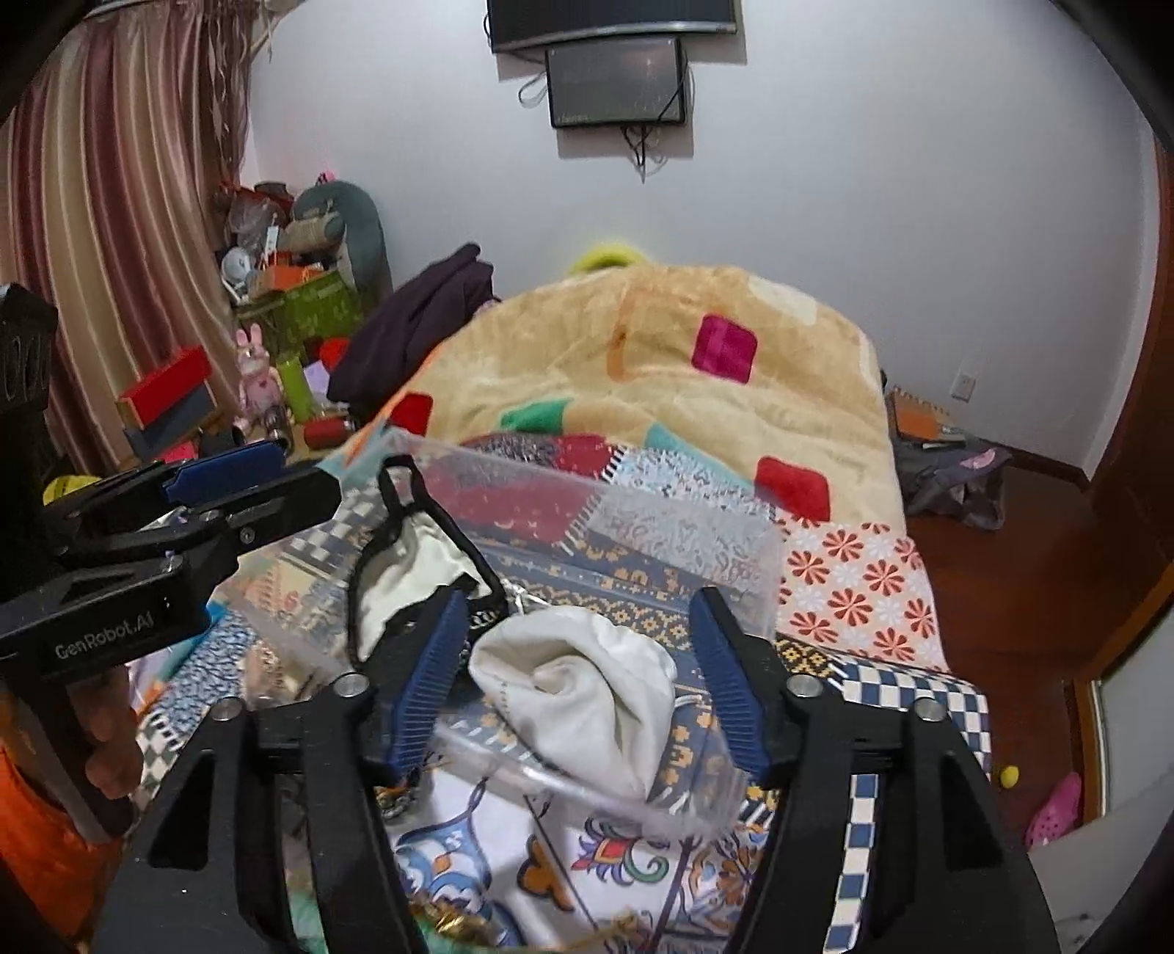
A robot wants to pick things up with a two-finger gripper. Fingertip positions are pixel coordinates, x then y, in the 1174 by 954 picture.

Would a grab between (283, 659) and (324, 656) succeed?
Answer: No

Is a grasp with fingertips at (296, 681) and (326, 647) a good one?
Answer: Yes

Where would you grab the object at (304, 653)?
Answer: [[290, 682], [327, 644]]

